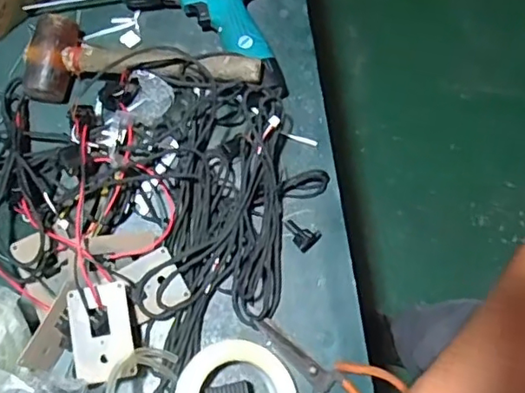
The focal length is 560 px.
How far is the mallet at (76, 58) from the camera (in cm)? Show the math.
Edge pixels: (24, 61), (261, 62)
Actual span ≈ 27.4 cm
Apparent span = √((261 - 24)² + (62 - 61)²) = 237 px
Depth = focal length · actual span / apparent span = 560 · 27.4 / 237 = 64.7 cm
